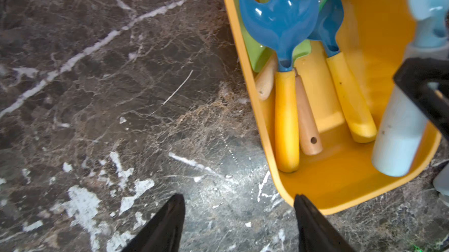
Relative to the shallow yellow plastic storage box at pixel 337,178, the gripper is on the left.
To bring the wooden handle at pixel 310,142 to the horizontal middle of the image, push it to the left.
